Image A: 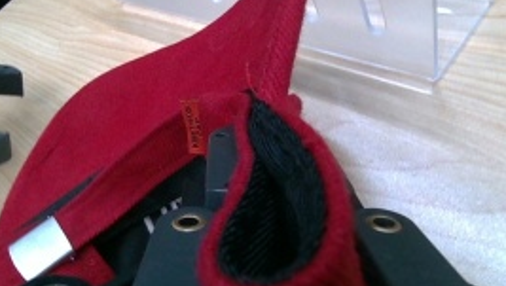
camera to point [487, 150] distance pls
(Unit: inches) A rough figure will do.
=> 7 in
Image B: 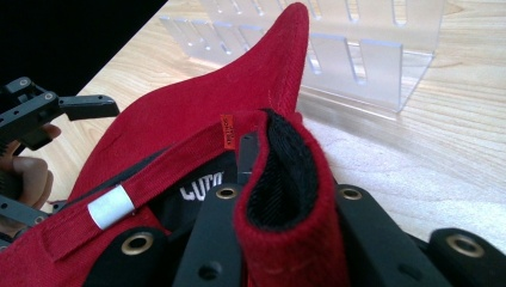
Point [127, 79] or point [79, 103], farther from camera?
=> point [127, 79]
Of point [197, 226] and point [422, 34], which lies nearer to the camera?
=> point [197, 226]
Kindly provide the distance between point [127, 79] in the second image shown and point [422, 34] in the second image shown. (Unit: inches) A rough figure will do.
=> 16 in
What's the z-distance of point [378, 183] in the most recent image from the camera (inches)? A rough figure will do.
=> 7 in
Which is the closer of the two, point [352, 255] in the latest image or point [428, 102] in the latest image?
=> point [352, 255] in the latest image
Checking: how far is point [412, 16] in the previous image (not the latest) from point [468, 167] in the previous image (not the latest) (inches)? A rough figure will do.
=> 3 in
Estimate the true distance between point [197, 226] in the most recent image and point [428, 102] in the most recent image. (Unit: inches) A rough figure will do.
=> 8 in
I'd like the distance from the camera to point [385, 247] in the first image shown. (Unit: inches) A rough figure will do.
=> 3 in
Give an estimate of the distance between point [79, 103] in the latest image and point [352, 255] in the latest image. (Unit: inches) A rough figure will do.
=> 8 in
